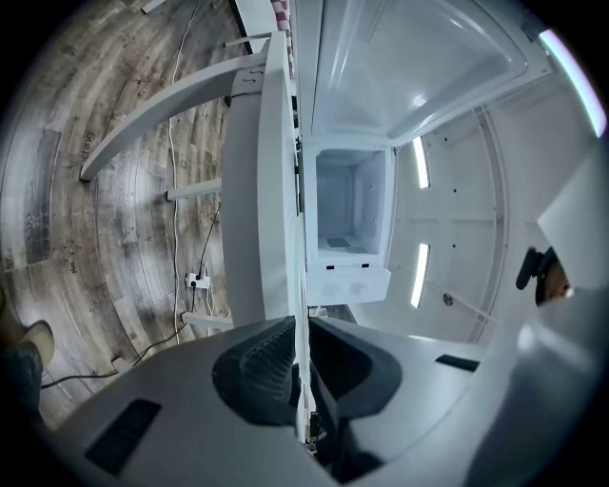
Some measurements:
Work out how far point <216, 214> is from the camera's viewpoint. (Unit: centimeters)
around 107.9 centimeters
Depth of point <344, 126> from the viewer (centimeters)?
around 21.9 centimeters
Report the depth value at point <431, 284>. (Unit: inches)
around 96.3 inches
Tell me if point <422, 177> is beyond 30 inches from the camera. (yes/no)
yes
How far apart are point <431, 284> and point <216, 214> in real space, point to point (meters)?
around 3.881 meters
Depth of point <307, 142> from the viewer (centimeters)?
around 27.7 centimeters
